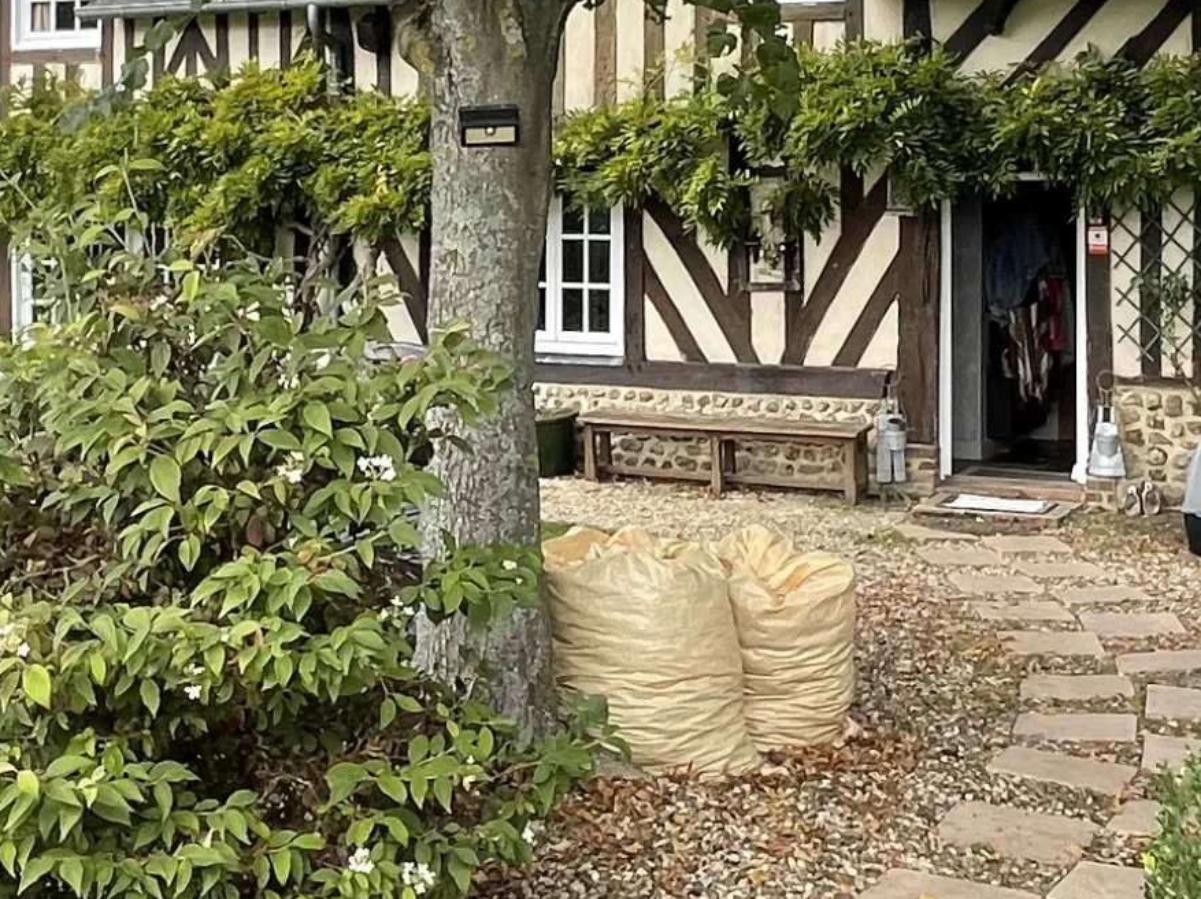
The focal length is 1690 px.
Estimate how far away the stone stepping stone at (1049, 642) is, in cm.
676.2
